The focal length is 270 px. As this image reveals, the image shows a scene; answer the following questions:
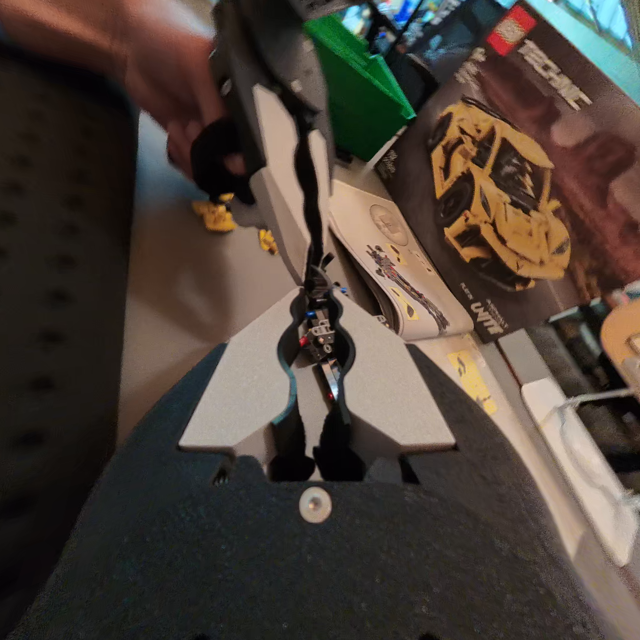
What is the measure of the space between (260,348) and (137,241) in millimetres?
159

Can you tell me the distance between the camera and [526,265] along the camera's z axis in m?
0.369

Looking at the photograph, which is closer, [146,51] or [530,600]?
[530,600]

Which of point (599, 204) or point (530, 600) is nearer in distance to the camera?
point (530, 600)

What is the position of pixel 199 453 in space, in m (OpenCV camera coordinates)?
(-0.028, 0.031, 0.062)

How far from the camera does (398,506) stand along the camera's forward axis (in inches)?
1.94

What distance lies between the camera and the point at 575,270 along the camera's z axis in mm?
335

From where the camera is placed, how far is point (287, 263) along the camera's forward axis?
0.158 meters

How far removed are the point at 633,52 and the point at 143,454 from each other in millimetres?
6518

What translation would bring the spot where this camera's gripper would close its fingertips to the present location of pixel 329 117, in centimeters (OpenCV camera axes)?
(1.6, -30.6, 27.4)

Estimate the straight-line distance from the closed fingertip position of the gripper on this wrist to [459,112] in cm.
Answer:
44.0

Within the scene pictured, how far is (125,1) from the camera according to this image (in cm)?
15.8

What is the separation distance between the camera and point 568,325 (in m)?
2.749

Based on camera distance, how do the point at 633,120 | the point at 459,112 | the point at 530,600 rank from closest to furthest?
the point at 530,600 < the point at 633,120 < the point at 459,112

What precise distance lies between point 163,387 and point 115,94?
23.5 cm

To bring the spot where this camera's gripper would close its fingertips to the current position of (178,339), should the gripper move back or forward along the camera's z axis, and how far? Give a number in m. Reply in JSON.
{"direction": "forward", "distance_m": 0.022}

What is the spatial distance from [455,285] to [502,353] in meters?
0.138

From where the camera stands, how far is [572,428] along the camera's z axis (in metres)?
0.429

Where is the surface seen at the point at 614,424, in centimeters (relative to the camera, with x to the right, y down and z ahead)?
(206.1, 73.0, 187.7)

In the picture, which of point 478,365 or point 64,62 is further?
point 478,365

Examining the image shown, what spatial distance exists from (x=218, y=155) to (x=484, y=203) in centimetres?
39.3

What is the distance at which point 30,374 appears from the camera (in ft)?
0.372

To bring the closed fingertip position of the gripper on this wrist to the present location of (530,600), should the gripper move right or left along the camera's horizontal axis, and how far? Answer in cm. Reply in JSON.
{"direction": "right", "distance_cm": 3.2}

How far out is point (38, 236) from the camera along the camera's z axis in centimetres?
13.9

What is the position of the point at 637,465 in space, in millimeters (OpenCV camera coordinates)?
(1545, 709, 1305)

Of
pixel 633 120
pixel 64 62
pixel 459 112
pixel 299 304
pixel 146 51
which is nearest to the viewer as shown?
pixel 299 304

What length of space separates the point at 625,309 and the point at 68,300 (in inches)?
21.21
